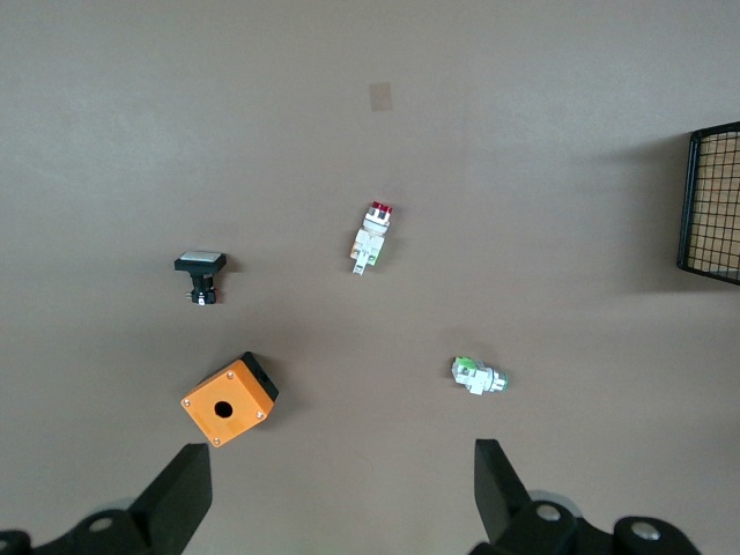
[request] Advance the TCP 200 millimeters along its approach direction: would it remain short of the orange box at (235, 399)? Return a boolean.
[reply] true
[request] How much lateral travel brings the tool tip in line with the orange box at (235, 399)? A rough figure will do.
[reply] 148 millimeters to the left
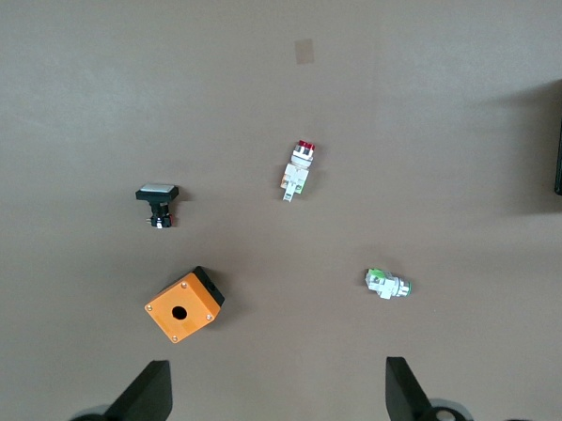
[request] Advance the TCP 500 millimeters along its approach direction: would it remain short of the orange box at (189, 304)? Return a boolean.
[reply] false
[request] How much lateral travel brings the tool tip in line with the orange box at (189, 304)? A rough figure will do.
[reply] 150 millimeters to the left
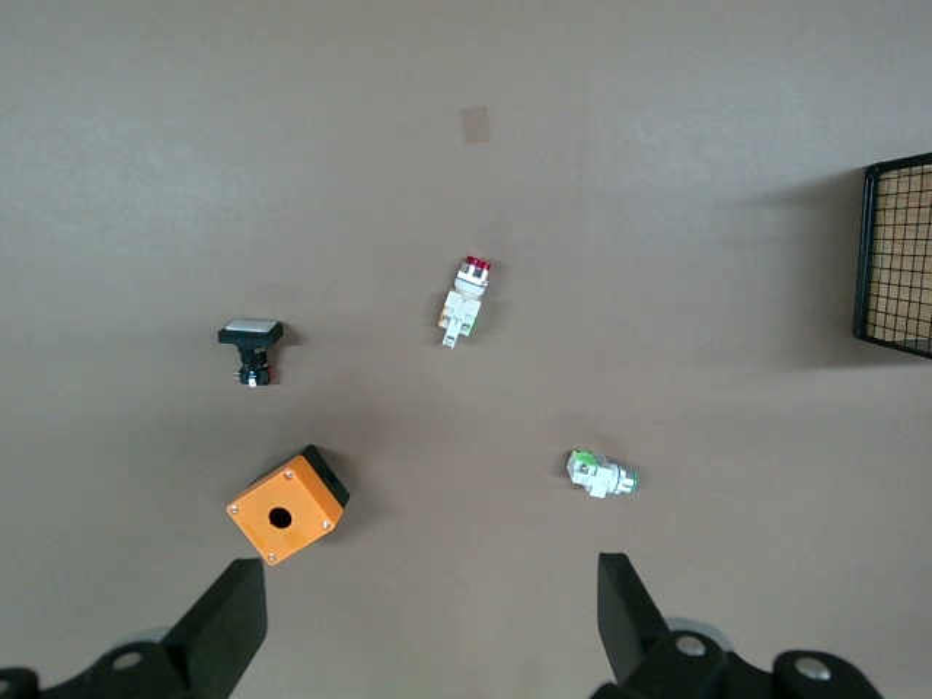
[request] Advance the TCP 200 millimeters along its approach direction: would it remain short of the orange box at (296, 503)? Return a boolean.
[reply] true
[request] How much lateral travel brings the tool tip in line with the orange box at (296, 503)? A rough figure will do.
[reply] 148 millimeters to the left
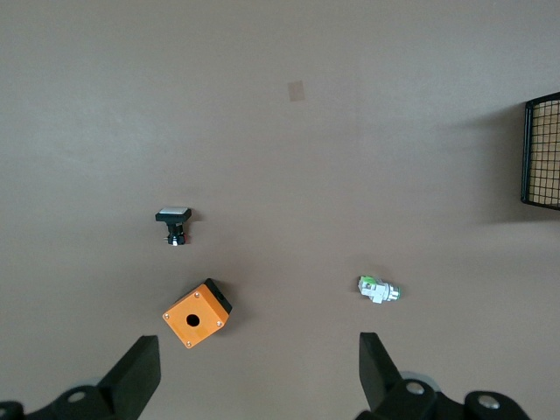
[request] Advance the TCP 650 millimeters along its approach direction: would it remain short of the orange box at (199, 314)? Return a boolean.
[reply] false
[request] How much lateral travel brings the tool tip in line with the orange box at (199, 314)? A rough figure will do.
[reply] 122 millimeters to the left
